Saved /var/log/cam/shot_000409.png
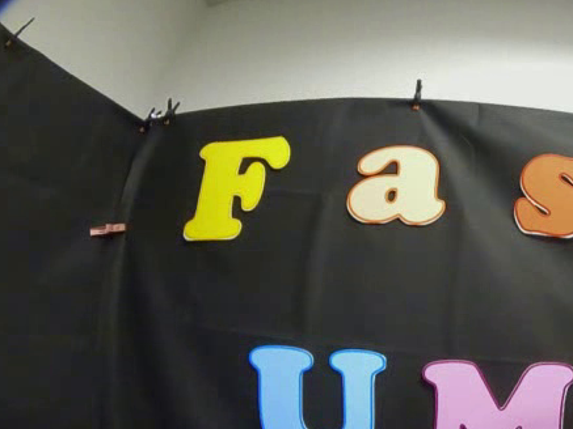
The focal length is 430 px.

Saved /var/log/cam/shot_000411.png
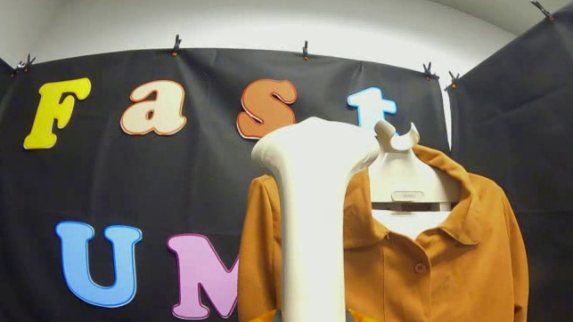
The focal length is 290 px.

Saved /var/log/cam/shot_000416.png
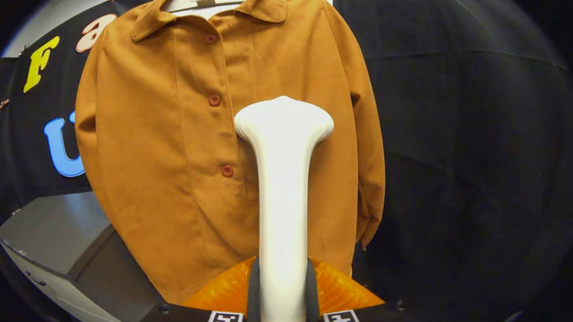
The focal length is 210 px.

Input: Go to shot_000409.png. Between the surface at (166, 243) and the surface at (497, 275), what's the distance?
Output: Straight line: 88 centimetres.
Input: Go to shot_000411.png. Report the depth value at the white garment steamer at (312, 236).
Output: I'd say 13 centimetres.
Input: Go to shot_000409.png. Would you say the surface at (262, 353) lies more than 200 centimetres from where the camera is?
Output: No
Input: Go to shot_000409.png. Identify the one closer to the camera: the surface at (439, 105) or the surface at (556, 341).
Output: The surface at (556, 341), it seems.
